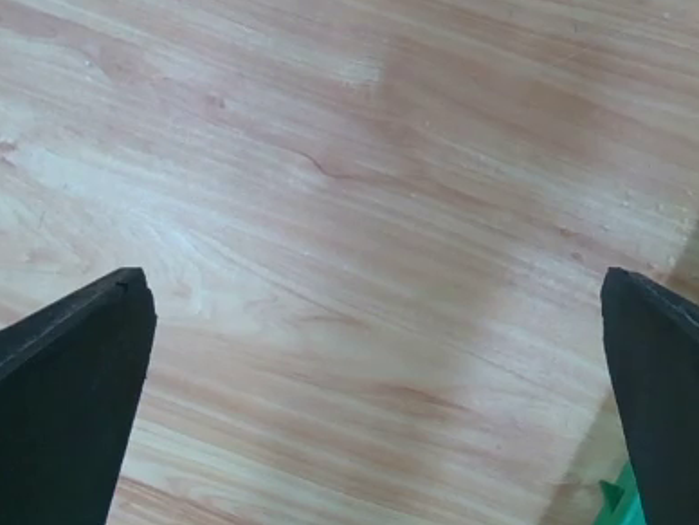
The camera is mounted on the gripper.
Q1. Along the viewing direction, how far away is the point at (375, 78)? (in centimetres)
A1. Approx. 32.9 centimetres.

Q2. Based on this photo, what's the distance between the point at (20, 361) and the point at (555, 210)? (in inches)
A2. Approx. 10.5 inches.

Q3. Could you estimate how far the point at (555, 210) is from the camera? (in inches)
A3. Approx. 12.9 inches.

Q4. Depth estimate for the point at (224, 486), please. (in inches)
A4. Approx. 15.3 inches.

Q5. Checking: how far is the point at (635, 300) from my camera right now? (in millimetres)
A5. Approx. 126 millimetres.

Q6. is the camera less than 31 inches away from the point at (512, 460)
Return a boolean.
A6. True

